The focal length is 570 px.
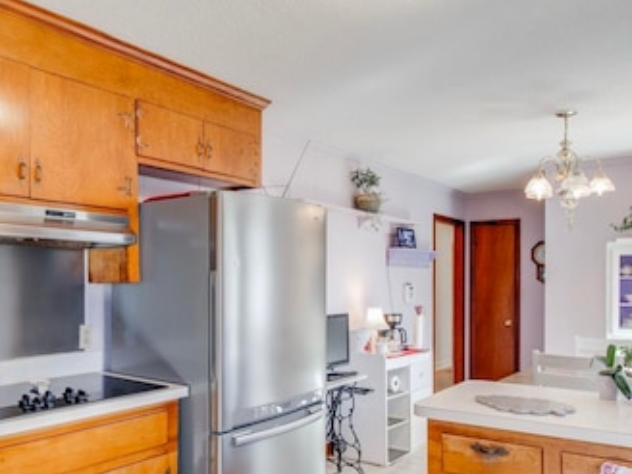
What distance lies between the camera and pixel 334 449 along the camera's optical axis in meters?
4.31

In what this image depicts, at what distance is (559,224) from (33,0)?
4880 mm

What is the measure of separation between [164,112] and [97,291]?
0.97m

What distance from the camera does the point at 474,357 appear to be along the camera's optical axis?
7.14 metres

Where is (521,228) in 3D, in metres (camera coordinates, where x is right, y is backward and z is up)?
(2.44, -6.92, 0.07)

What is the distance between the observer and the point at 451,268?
712 centimetres

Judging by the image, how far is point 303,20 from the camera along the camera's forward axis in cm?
242

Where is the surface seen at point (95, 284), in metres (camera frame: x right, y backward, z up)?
(-1.12, -2.83, -0.25)

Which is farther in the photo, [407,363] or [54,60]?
[407,363]

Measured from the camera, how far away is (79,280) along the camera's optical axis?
2750 millimetres

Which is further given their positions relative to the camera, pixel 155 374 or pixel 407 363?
pixel 407 363

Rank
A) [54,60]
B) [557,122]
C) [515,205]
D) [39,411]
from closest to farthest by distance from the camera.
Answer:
[39,411] → [54,60] → [557,122] → [515,205]

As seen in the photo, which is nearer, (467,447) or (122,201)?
(467,447)

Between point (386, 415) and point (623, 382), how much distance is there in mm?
2338

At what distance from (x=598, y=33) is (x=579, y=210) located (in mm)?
3209

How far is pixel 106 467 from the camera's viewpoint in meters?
2.14

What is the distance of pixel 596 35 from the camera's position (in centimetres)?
264

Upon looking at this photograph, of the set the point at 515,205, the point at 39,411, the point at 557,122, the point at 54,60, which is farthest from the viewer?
the point at 515,205

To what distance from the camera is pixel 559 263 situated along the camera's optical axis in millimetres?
5540

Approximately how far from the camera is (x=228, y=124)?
10.5 feet

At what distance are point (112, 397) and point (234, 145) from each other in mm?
1572

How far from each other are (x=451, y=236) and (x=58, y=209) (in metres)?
5.54

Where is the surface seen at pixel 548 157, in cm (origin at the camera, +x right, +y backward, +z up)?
(201, -512, 67)
